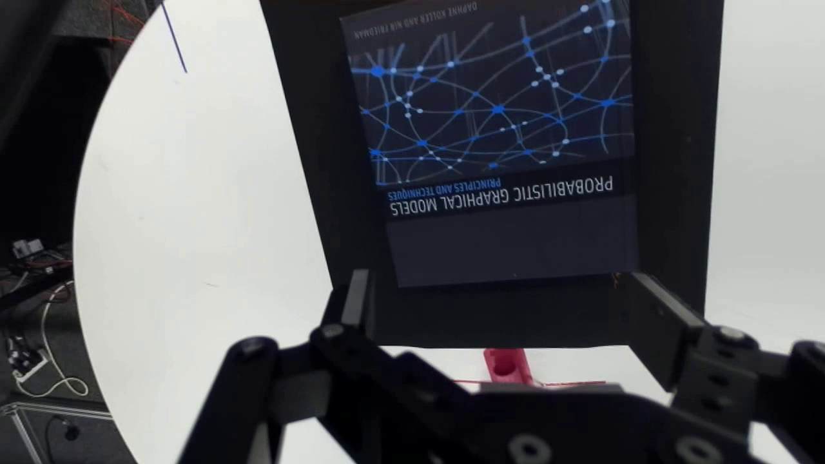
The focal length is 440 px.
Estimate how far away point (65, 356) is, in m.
1.86
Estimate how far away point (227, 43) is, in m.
0.43
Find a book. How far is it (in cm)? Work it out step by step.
Location: (494, 86)
Endpoints: (368, 145), (632, 130)
Span in pixels = √((632 − 368)² + (145 − 130)²) = 264 px
Actual span ≈ 21.1 cm
Depth = focal length × actual span / span in pixels = 440 × 21.1 / 264 = 35.2 cm
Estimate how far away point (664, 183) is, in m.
0.39
